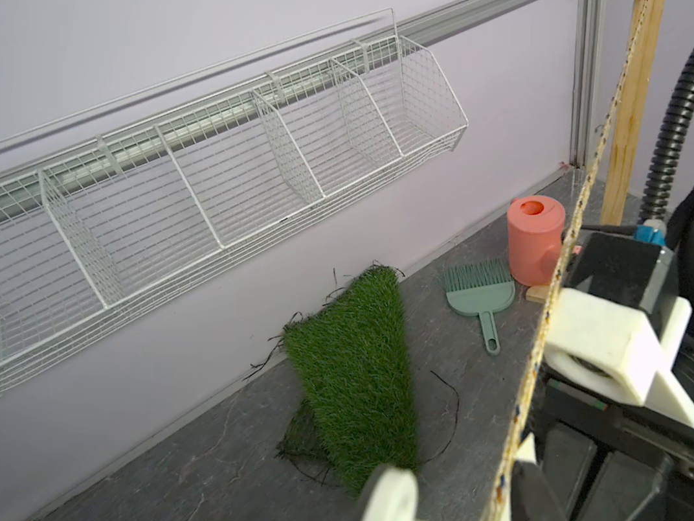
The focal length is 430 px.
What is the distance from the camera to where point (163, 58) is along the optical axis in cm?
52.7

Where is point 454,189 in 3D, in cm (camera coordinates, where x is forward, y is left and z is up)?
(80.6, -20.7, 12.6)

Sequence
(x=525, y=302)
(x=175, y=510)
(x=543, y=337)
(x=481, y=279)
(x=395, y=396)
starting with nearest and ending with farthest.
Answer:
(x=543, y=337), (x=395, y=396), (x=175, y=510), (x=525, y=302), (x=481, y=279)

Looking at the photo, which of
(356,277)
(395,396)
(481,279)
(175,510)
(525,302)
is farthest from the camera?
(356,277)

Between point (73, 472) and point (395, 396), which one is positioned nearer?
point (395, 396)

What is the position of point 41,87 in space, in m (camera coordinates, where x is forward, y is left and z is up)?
(0.504, 0.290, 0.160)

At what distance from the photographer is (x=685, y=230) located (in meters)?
0.161

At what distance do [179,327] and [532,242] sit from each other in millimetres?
537

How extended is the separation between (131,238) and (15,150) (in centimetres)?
13.5

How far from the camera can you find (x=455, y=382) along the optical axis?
0.632 meters

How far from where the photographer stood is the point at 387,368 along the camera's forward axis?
24.77 inches

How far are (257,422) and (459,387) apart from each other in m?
0.299

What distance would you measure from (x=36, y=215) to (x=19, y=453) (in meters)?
0.317

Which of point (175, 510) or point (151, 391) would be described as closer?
point (175, 510)

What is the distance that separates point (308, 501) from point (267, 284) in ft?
0.971

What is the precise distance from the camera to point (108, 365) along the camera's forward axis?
67.9 cm

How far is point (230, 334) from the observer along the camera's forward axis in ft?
2.428

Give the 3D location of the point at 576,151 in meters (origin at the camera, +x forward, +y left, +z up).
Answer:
(0.890, -0.516, 0.229)

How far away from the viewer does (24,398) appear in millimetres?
654

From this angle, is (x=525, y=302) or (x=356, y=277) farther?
(x=356, y=277)

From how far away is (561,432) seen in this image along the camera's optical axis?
16.8cm

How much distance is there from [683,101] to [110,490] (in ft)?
2.585

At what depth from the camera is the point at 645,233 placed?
0.137 meters
